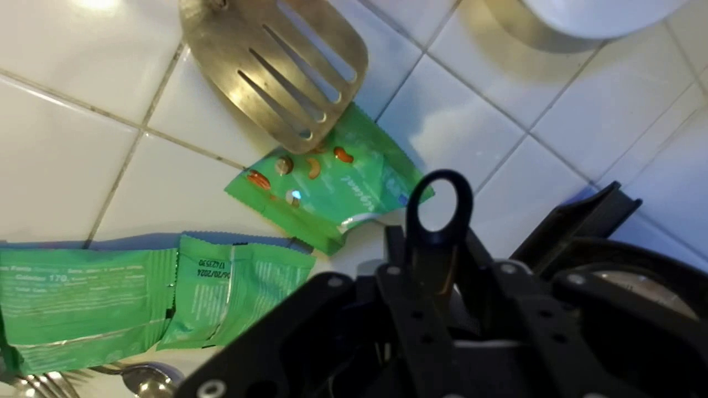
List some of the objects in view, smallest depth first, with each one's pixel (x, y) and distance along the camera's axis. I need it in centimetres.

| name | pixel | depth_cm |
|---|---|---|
| metal slotted spatula | [293, 67] | 18.9 |
| green snack packet | [61, 310] | 22.4 |
| green snack packet | [358, 174] | 23.9 |
| green snack packet | [222, 290] | 25.3 |

